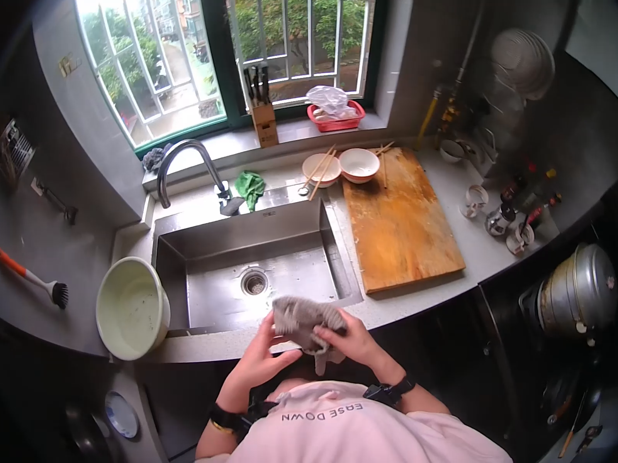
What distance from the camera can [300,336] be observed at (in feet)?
1.17

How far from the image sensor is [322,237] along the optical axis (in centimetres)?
94.8

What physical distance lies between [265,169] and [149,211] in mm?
504

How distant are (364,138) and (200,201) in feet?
2.16

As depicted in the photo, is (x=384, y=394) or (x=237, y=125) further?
(x=237, y=125)

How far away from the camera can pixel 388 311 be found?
60.0cm

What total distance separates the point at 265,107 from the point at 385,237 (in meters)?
0.53

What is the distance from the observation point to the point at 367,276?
609mm

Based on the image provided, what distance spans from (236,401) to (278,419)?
9.4cm

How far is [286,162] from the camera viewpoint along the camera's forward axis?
0.86 meters

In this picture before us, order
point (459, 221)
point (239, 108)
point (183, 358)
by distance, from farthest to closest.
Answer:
point (239, 108) > point (459, 221) > point (183, 358)

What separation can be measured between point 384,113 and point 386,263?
57.1 centimetres

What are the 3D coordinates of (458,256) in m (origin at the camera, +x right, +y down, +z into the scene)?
(0.449, 0.081, 0.610)

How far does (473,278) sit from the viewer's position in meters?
0.62

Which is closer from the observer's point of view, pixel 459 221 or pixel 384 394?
pixel 384 394

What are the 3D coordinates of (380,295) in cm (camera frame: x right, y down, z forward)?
(19.4, 17.8, 62.0)

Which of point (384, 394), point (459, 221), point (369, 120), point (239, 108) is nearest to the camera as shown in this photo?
point (384, 394)

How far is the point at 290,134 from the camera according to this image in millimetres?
1062

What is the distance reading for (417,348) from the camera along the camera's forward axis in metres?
1.14

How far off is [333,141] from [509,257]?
0.79 metres

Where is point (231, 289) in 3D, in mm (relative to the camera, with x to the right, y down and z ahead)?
(-308, 227, 885)

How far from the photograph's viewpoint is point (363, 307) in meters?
0.61

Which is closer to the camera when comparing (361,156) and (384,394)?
(384,394)
